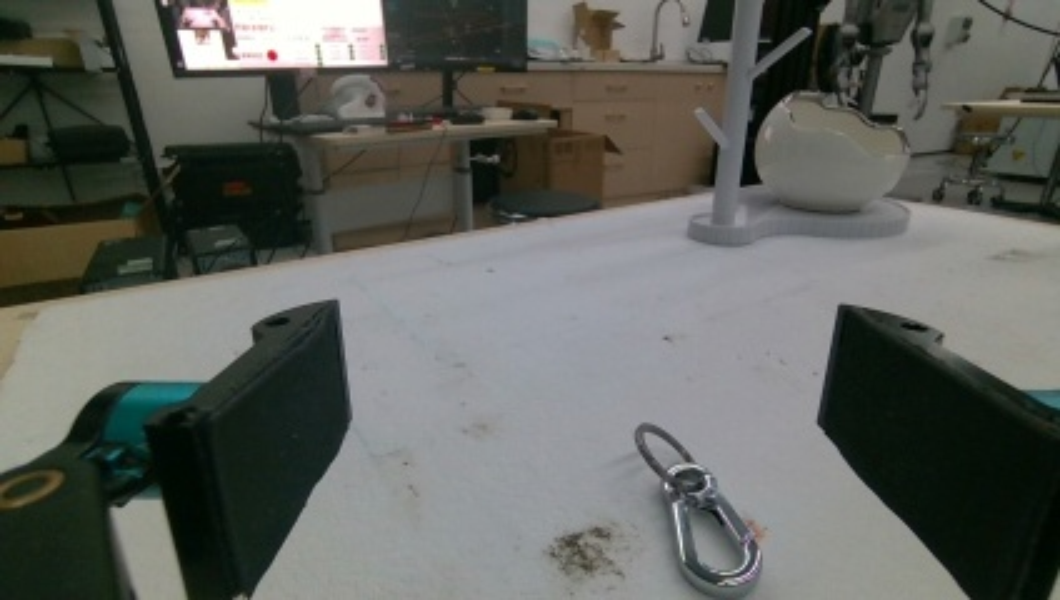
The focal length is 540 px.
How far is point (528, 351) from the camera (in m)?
0.292
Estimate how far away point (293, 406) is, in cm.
7.6
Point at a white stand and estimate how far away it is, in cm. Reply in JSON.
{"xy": [748, 218], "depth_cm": 50.2}
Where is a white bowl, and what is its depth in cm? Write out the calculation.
Pixel: (828, 156)
Edge pixels: (761, 132), (890, 187)
Span in pixels = √((890 − 761)² + (187 − 132)²) = 140 px
Real span ≈ 12.5 cm
Distance from the camera = focal length × real span ÷ span in pixels = 540 × 12.5 ÷ 140 = 48.2 cm
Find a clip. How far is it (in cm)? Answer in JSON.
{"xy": [691, 483], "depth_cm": 19.2}
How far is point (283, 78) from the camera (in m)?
1.633
